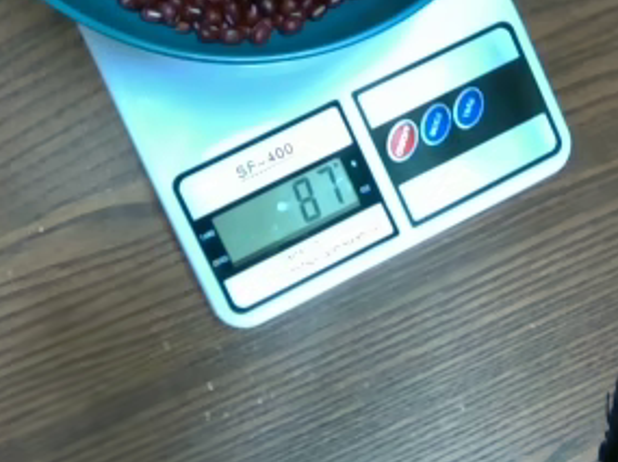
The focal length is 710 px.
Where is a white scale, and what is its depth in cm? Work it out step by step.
Location: (319, 157)
Edges: (155, 184), (516, 15)
Size in pixels = √((516 - 155)² + (184 - 15)²) = 399 px
True size ≈ 15.0 cm
Distance = focal length · true size / size in pixels = 710 · 15.0 / 399 = 26.7 cm
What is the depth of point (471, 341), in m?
0.277
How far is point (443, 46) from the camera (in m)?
0.266
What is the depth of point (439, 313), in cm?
27.7
